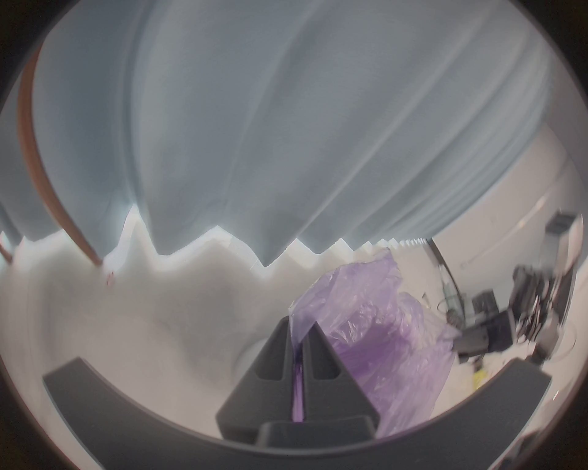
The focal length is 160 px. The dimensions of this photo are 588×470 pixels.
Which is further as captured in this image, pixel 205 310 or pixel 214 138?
pixel 205 310

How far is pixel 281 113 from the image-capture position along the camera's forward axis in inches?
6.23

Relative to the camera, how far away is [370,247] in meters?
0.732

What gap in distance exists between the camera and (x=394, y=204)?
429 millimetres

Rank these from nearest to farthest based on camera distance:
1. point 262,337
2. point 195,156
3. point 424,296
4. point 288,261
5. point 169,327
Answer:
point 195,156, point 169,327, point 262,337, point 288,261, point 424,296

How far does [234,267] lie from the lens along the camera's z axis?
0.342m

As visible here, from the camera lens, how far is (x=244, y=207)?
259 mm

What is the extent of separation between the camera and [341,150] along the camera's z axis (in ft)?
0.526

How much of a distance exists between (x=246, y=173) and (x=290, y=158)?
0.244 ft

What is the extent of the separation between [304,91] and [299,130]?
0.150ft

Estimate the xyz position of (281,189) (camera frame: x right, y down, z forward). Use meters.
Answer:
(-0.018, -0.066, 0.216)

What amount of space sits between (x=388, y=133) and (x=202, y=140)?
207 mm

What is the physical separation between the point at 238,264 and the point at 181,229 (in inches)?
5.91

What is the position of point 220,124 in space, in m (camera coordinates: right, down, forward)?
(-0.084, -0.128, 0.147)

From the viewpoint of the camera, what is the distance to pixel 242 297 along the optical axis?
1.034ft

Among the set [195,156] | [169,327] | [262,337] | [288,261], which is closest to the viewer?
[195,156]

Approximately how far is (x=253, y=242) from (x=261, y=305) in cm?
14.4

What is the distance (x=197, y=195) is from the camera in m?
0.212

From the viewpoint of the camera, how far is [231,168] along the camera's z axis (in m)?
0.223

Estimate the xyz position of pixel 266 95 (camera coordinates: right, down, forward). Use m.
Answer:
(-0.034, -0.169, 0.149)

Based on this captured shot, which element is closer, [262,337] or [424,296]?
[262,337]

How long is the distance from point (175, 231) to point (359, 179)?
1.141 ft

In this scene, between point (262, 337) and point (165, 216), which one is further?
point (262, 337)
